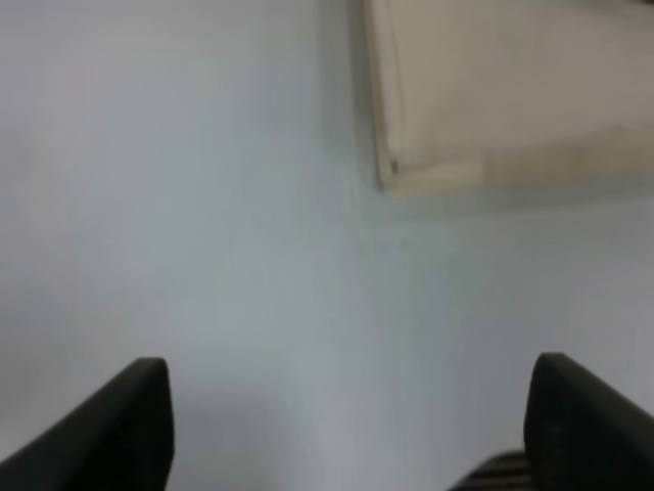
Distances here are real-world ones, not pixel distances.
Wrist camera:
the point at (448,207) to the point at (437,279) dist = 1.7 inches
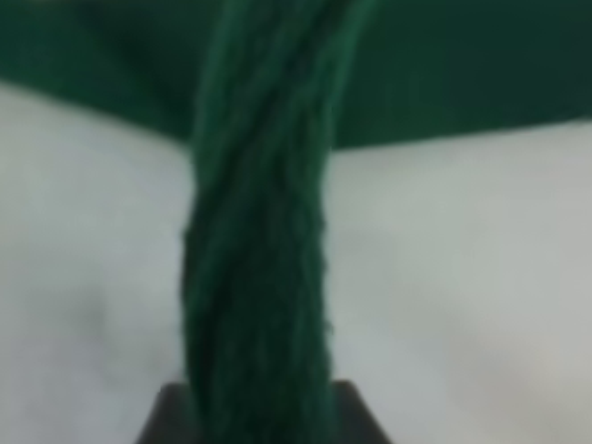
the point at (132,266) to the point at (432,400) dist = 3.1 inches
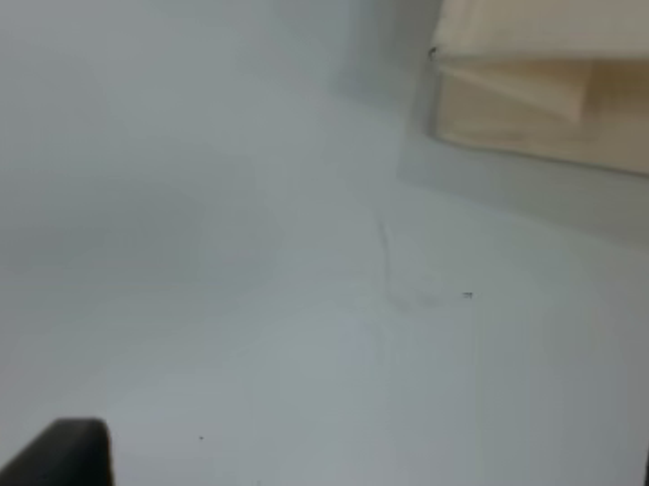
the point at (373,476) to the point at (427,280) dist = 2.9 inches
